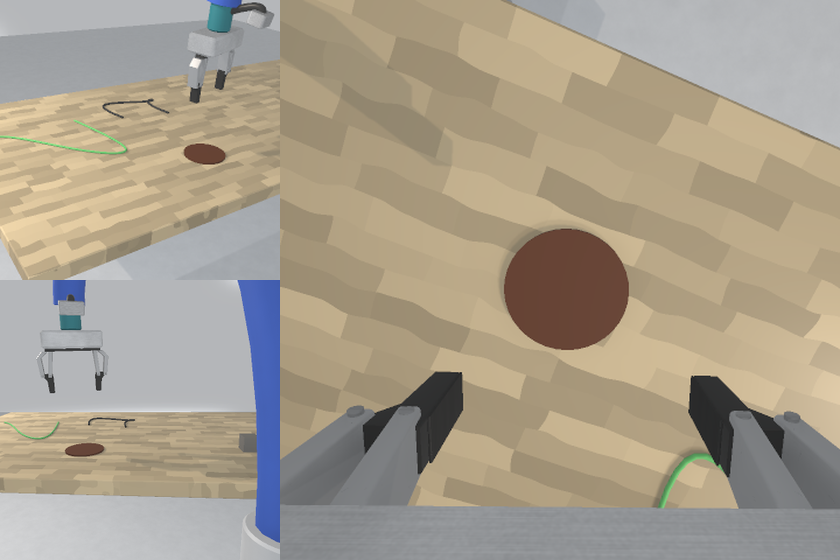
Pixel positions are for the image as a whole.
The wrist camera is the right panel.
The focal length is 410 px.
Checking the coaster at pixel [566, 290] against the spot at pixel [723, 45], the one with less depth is the coaster at pixel [566, 290].
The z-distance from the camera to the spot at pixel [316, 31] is 27 centimetres.
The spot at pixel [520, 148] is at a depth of 27 centimetres.
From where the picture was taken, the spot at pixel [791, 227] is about 27 centimetres away.
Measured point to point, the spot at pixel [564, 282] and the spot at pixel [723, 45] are 91 centimetres apart.
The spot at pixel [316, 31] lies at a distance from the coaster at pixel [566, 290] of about 23 centimetres.
